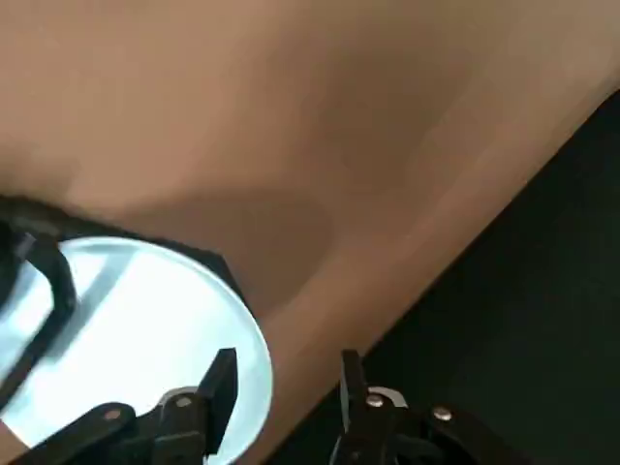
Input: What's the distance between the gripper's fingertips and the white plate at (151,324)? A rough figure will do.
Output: 16 centimetres.
